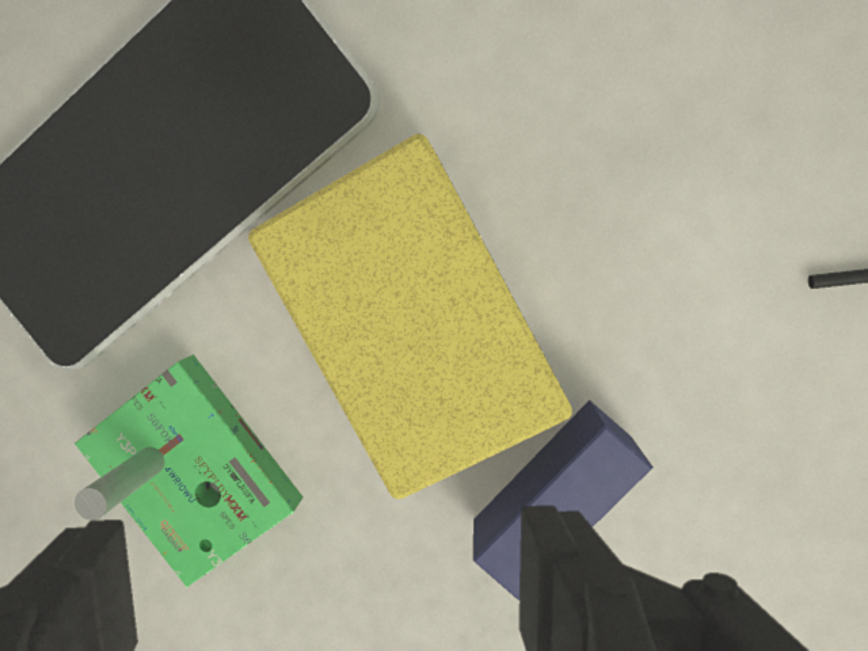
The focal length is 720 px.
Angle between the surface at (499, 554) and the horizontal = 0 degrees
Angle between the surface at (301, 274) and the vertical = 90 degrees
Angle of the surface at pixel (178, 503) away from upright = 90 degrees
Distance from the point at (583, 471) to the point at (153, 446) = 15cm
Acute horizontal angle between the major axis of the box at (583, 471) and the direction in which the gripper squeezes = 48 degrees
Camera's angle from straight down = 9 degrees
